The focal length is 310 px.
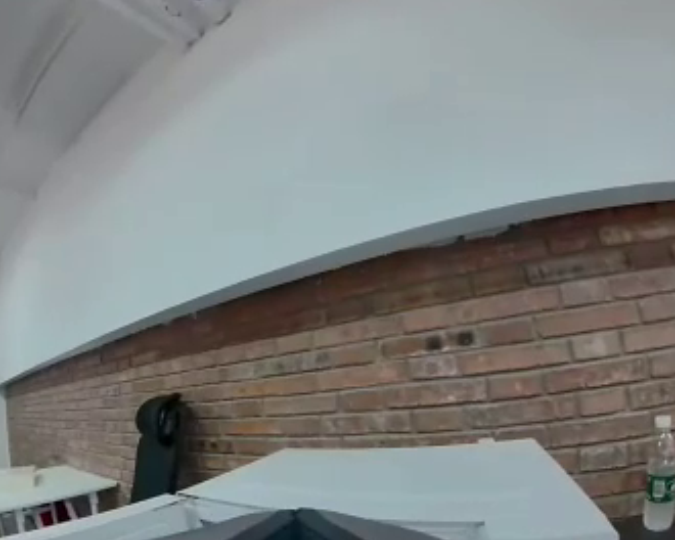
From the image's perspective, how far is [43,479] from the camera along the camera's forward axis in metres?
0.912

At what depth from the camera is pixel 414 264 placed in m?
0.766

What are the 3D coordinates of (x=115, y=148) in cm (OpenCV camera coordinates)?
(-112.6, -71.1, 141.9)

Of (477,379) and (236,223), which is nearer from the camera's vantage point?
(477,379)

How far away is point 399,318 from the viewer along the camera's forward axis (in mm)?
739

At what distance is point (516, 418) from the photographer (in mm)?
571

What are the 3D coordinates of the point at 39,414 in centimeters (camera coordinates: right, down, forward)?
(-227.7, 94.3, 153.8)

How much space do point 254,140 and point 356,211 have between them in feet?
1.463

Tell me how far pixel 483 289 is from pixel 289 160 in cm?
58.6

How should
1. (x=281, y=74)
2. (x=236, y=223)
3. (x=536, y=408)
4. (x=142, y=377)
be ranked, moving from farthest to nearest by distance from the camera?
(x=142, y=377) → (x=281, y=74) → (x=236, y=223) → (x=536, y=408)

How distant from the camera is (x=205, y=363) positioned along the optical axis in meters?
0.944

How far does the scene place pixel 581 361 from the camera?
0.557 metres

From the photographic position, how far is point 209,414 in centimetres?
88.1

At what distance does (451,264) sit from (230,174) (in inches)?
26.87

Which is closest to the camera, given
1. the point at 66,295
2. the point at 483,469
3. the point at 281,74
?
the point at 483,469

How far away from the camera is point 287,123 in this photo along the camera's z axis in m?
0.891

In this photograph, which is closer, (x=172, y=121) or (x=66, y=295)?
(x=172, y=121)

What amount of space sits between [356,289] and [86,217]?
5.029 feet

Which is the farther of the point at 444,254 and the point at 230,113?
the point at 230,113

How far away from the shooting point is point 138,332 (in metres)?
1.144

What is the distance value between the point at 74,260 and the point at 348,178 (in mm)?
1542

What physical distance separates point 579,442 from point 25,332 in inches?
121.05

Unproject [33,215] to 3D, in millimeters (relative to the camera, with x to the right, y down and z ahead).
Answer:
(-2606, -674, 2060)
